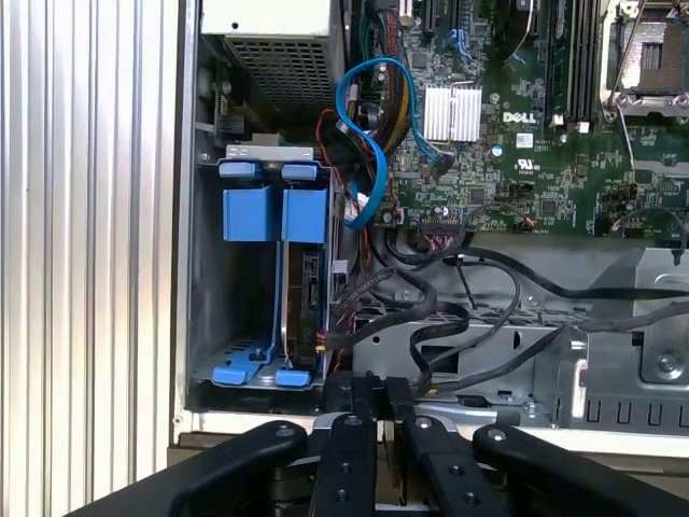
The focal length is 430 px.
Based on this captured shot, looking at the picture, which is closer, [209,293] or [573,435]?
[573,435]

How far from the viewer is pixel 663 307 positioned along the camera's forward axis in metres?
0.230

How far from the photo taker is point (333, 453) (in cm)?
9.6

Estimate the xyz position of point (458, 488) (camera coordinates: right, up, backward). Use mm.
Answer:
(21, -43, -81)

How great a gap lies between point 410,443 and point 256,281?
0.251 m

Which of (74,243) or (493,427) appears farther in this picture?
(74,243)

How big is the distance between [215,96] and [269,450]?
191mm

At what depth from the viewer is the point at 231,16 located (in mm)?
201

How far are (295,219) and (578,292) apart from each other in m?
0.219

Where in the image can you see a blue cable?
(381, 168)

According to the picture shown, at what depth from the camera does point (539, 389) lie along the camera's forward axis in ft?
0.833

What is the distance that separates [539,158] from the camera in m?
0.338

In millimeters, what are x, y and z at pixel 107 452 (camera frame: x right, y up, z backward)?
(-221, -175, -390)

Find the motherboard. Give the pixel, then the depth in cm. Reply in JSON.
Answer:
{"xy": [539, 130], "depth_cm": 33.7}

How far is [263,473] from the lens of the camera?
0.100m

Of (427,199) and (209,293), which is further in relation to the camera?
(427,199)

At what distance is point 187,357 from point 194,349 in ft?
0.039

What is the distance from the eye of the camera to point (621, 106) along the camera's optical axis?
328 mm

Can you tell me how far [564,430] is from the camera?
20.0cm
